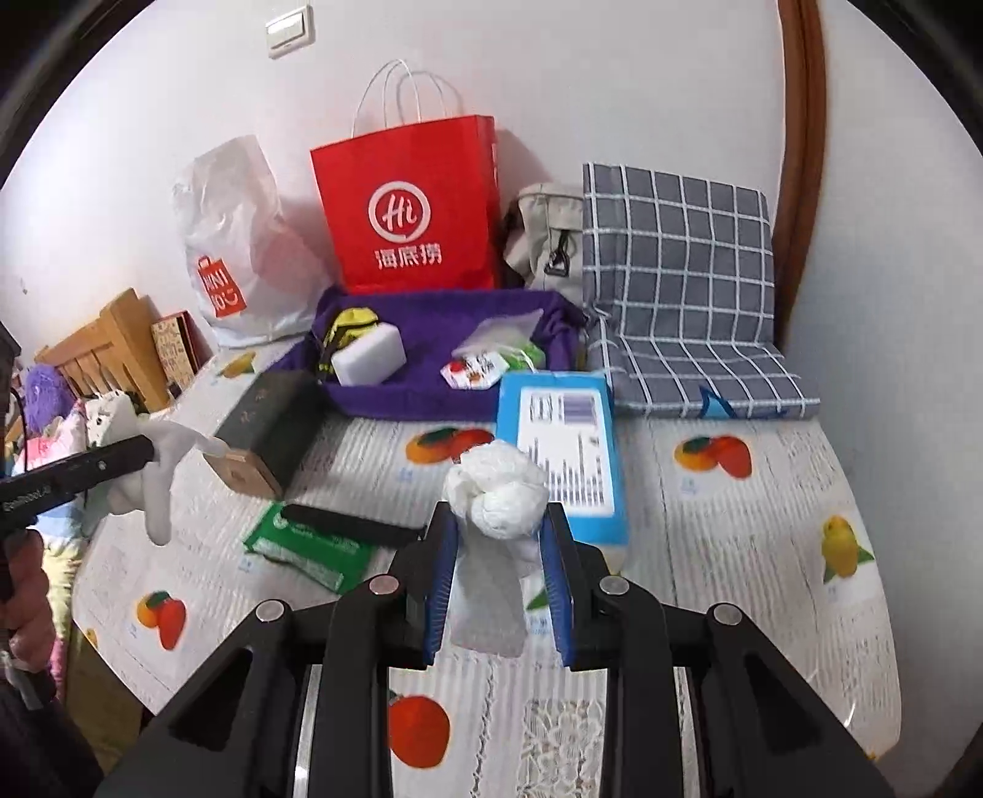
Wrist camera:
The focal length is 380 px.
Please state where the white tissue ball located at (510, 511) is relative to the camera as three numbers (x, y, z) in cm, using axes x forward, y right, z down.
[11.4, 0.3, 2.9]

